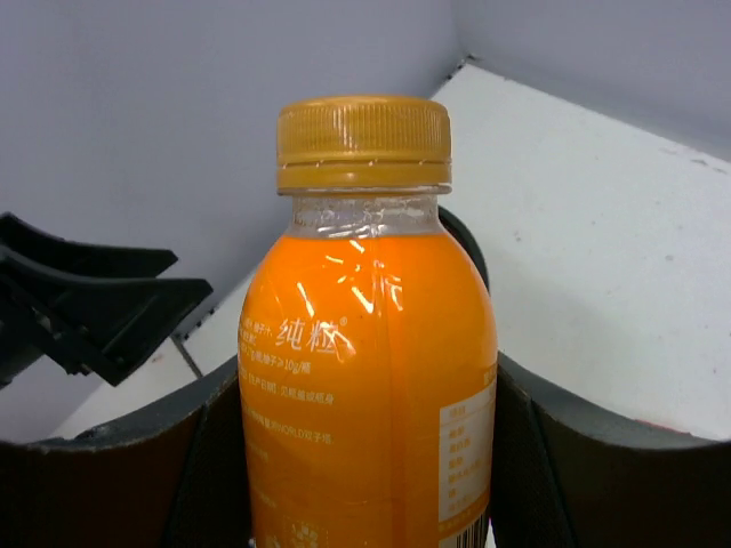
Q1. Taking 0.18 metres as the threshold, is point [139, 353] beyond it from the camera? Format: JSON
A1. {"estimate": true}

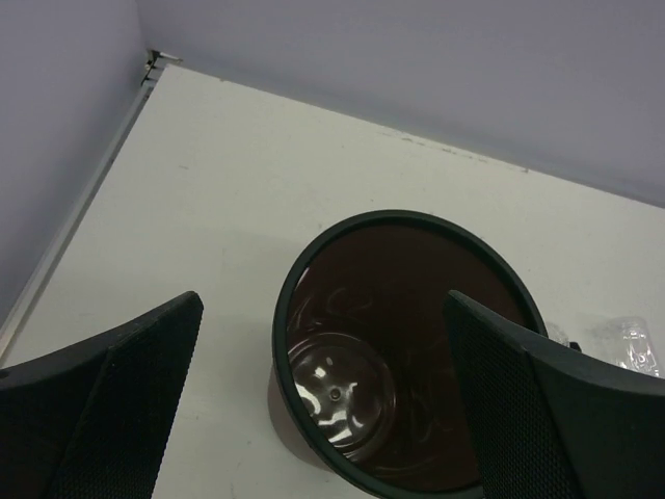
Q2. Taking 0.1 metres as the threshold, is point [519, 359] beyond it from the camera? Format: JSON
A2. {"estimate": false}

